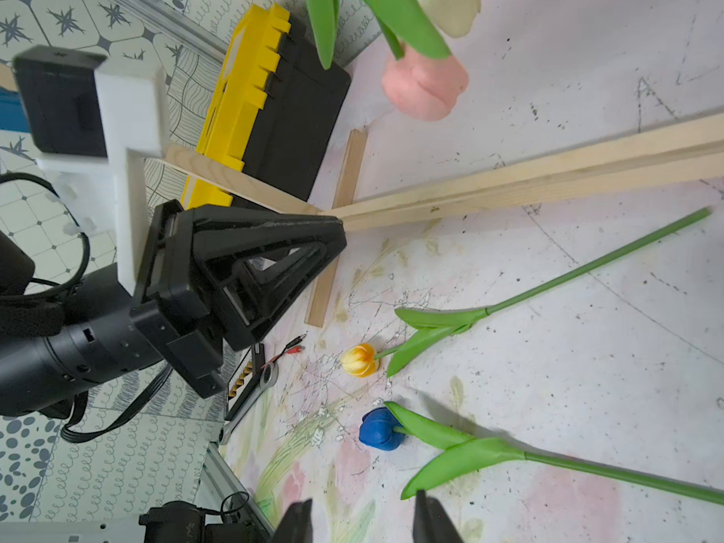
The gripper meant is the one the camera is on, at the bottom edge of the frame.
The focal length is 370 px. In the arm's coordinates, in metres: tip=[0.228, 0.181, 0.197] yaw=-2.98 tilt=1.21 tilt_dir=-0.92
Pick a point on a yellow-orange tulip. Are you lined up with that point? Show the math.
Yellow-orange tulip: pixel (357, 361)
Going straight down, the gripper lands at: (638, 528)
Gap right in the image ≈ -0.206 m
Gap up in the image ≈ 0.143 m
Image right, in the arm's axes = (cos(yaw), sin(yaw)) = (cos(-2.98), sin(-2.98)) = (-0.987, -0.161)
Image up, in the arm's axes = (-sin(yaw), cos(yaw)) = (0.161, -0.987)
Move = gap right × image right + gap up × image up = -0.206 × (-0.987, -0.161) + 0.143 × (0.161, -0.987) = (0.226, -0.108) m
Target = tip + move = (0.228, 0.181) + (0.226, -0.108) = (0.454, 0.073) m
Length of the move = √(0.226² + (-0.108)²) = 0.250 m
Lined up (within 0.02 m)? 0.250 ≥ 0.02, so no
